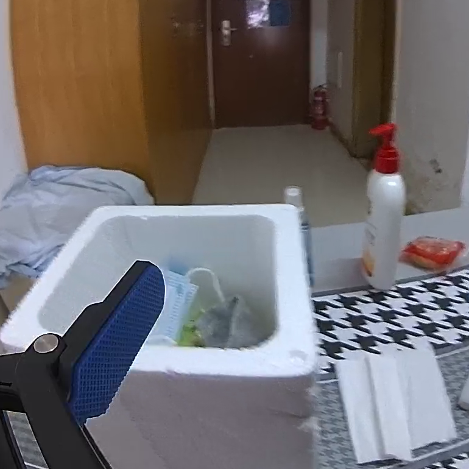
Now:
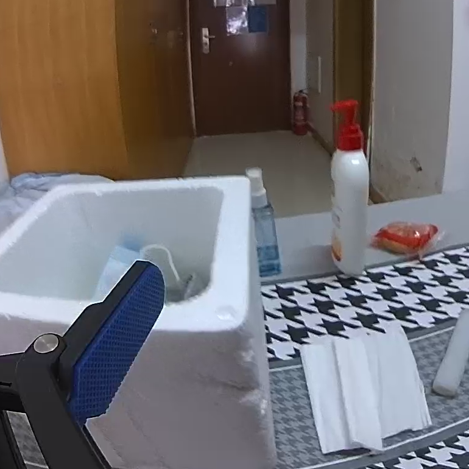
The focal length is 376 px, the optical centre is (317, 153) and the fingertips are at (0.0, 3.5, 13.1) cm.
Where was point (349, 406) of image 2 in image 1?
[382, 420]
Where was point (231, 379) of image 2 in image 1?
[295, 411]
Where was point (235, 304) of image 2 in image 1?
[304, 348]
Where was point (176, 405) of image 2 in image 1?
[238, 432]
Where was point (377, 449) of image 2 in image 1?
[407, 459]
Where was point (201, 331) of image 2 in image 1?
[279, 376]
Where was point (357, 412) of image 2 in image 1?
[389, 425]
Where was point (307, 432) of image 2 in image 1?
[343, 444]
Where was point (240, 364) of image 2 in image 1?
[305, 399]
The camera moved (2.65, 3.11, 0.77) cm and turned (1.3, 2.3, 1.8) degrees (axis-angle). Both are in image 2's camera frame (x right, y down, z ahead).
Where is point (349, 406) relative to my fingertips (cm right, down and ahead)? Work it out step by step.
Match in image 1: (382, 420)
Lens distortion: too large to triangulate
Estimated depth ≈ 24.1 cm
Right of the camera ≈ 2.4 cm
Down from the camera ≈ 19.5 cm
From the fingertips = (right, down, depth) − fingertips = (2.4, 19.5, 24.1) − (0.0, 3.5, 13.1) = (2.4, 16.0, 11.0) cm
Would closing now pinch that exact spot? no
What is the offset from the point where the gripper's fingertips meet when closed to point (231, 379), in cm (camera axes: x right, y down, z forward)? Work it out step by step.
Match in image 1: (295, 411)
Lens distortion: too large to triangulate
Estimated depth ≈ 14.6 cm
Right of the camera ≈ -4.0 cm
Down from the camera ≈ 10.3 cm
From the fingertips = (right, down, depth) − fingertips = (-4.0, 10.3, 14.6) − (0.0, 3.5, 13.1) = (-4.0, 6.8, 1.5) cm
Would closing now pinch that exact spot? no
